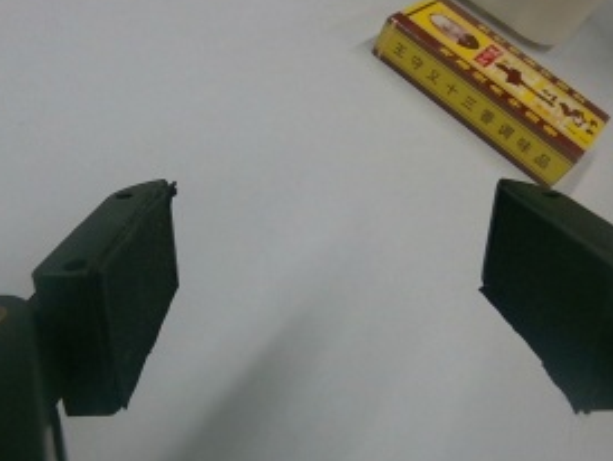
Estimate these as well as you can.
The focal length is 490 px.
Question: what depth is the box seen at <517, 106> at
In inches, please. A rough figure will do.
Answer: Maybe 9 inches.

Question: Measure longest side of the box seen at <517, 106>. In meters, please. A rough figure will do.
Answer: close to 0.12 meters

